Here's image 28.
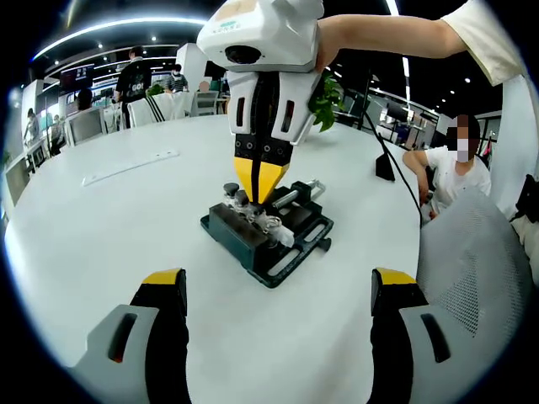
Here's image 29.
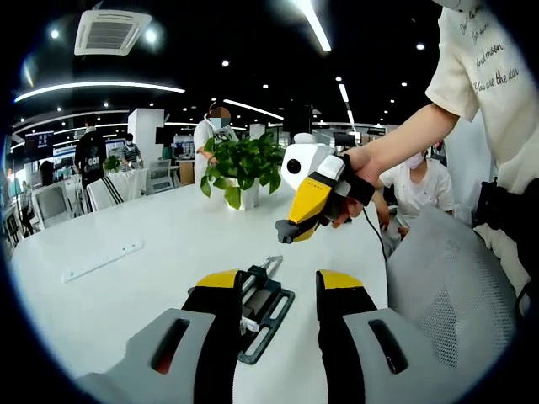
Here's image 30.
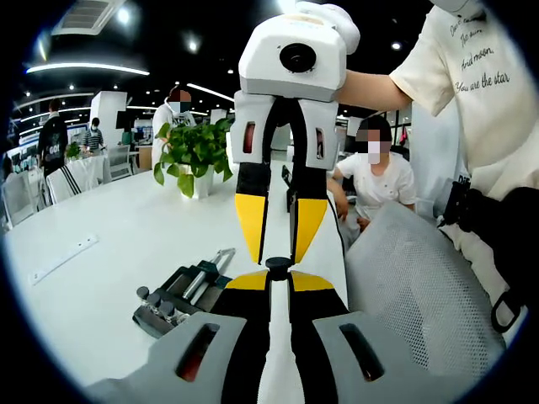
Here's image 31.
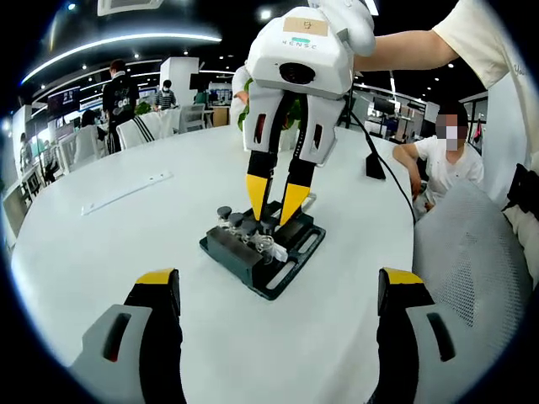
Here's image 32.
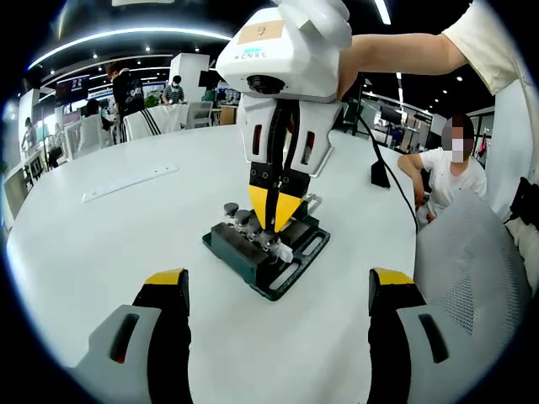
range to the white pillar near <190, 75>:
357.2 cm
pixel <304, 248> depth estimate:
25.2 cm
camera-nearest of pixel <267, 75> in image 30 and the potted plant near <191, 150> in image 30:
pixel <267, 75> in image 30
